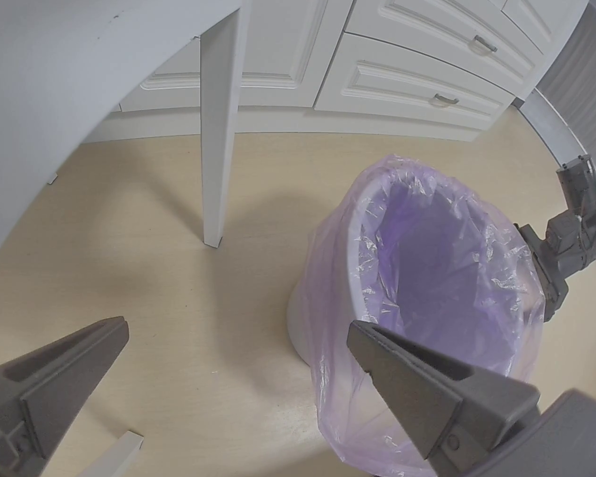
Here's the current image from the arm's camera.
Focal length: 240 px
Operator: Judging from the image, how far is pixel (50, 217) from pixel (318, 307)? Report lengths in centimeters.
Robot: 47.6
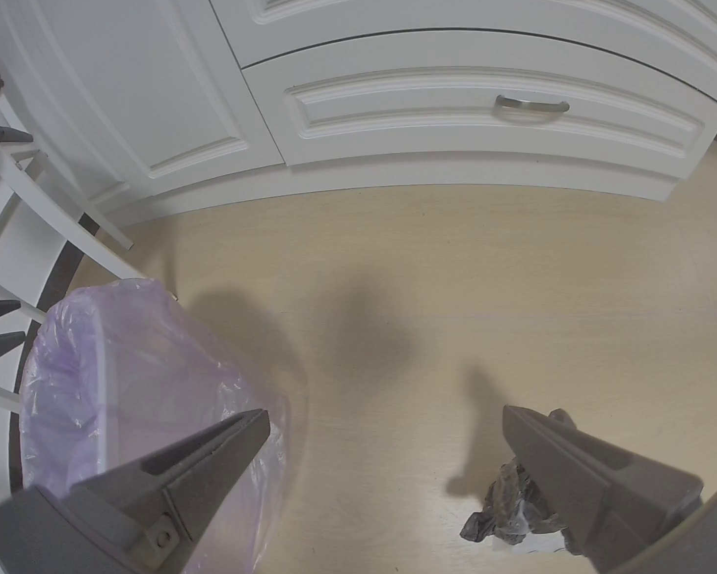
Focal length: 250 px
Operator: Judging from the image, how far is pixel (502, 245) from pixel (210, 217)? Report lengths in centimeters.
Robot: 61.7
